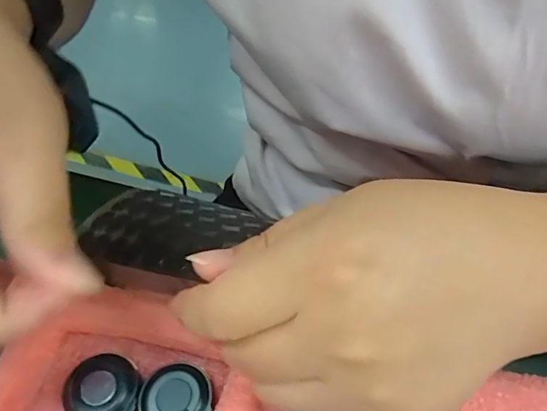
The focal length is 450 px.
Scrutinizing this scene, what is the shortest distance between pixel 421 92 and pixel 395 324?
0.124 meters

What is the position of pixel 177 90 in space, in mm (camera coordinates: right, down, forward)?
(-239, -290, 1198)

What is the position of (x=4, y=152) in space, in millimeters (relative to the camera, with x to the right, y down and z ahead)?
(-82, -16, 149)

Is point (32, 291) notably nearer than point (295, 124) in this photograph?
Yes

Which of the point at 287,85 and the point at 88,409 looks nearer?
the point at 88,409

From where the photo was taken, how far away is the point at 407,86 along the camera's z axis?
0.680 ft

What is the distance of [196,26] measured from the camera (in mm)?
1166

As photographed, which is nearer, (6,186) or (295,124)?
(6,186)

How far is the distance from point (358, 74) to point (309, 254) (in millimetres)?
120

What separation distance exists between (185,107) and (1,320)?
118.4 centimetres

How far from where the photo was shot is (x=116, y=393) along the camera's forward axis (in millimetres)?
193

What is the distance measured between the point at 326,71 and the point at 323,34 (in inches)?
0.72

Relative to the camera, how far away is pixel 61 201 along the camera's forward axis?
0.523ft

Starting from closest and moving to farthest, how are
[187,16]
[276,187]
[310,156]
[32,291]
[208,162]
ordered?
[32,291]
[310,156]
[276,187]
[187,16]
[208,162]

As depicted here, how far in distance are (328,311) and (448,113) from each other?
0.426ft

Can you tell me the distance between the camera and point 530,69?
7.05 inches

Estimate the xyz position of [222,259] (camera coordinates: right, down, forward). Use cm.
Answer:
(-1.6, 1.8, 15.0)

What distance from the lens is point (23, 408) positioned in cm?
19.4

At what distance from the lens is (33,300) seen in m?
0.142

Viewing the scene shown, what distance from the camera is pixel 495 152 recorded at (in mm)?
214

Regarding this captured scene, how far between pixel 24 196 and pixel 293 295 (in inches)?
3.61

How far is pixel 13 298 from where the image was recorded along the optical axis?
139 millimetres

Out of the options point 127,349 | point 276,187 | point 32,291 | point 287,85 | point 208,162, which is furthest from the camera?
point 208,162
